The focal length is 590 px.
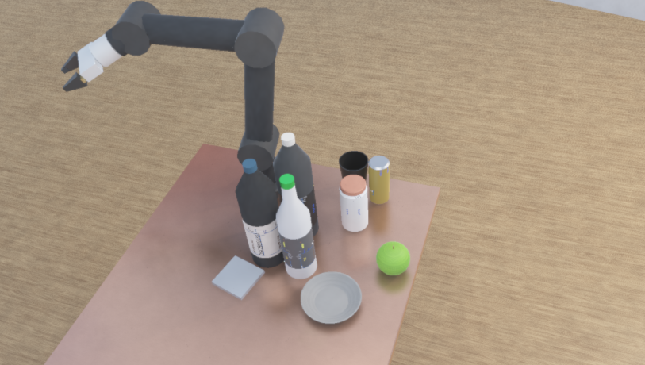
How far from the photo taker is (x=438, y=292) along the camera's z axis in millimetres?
2294

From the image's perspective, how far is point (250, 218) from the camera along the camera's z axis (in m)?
1.316

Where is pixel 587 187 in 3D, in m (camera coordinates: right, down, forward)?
(1.182, 0.023, 2.622)

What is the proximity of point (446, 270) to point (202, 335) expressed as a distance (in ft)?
4.253

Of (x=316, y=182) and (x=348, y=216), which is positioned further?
(x=316, y=182)

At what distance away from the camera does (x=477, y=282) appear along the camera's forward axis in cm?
231.1

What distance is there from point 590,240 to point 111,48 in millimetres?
1975

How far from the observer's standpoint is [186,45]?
1.364 m

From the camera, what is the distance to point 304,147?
295.7 centimetres

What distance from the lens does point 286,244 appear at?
132.8cm

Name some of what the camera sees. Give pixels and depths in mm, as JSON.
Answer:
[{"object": "can", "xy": [378, 179], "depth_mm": 1492}, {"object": "bottle", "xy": [295, 232], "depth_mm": 1288}, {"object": "plate", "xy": [331, 297], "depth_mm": 1361}, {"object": "tile", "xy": [238, 277], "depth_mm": 1415}]

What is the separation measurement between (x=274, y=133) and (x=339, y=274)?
405 mm

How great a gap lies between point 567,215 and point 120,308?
190.7cm

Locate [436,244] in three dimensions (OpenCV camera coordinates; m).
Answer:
(0.478, 0.261, 2.460)

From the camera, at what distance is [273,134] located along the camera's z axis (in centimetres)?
152.1

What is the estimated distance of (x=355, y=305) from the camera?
132.9 cm

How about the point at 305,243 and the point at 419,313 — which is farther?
the point at 419,313

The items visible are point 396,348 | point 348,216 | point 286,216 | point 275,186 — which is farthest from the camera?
point 396,348
